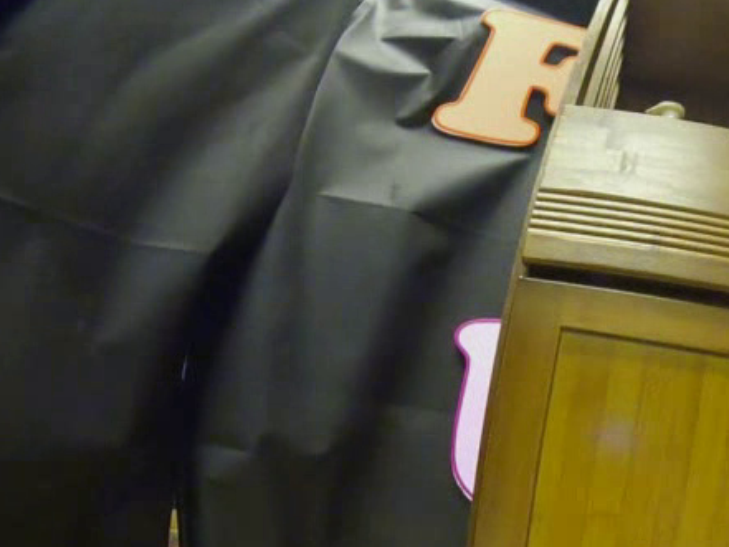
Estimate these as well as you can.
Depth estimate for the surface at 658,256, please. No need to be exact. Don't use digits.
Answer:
twenty-eight centimetres
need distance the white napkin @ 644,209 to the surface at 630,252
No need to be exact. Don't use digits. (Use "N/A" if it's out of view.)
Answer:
N/A
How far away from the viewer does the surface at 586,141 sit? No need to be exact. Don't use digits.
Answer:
thirty-four centimetres
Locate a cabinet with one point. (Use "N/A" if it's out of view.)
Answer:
700,544
